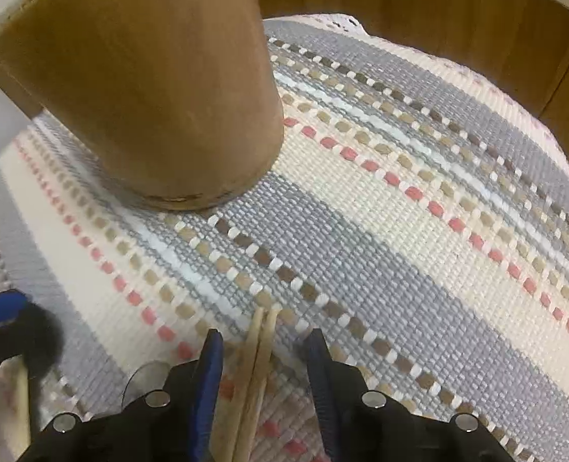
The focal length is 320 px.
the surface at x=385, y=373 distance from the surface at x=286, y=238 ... 8cm
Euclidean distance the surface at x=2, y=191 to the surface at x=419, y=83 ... 34cm
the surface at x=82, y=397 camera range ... 12cm
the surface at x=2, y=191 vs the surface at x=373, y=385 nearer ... the surface at x=373, y=385
